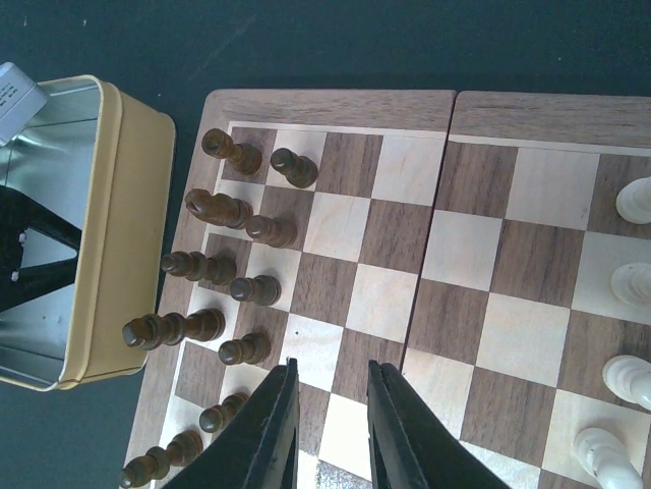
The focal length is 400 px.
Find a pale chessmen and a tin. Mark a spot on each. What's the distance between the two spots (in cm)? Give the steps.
Pale chessmen: at (631, 286), depth ≈ 14.2 cm
Tin: at (133, 205), depth ≈ 24.2 cm
Offset across the image ≈ 23.0 cm
Depth offset = 24.2 - 14.2 = 10.0 cm
Straight-line distance = √(offset across the image² + depth offset²) = √(23.0² + 10.0²) = 25.1 cm
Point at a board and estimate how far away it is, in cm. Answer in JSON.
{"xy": [449, 107], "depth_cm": 17.7}
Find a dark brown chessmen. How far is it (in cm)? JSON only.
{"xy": [219, 209], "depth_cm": 18.8}
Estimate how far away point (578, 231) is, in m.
0.152
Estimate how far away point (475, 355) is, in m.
0.161
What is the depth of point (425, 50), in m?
0.210
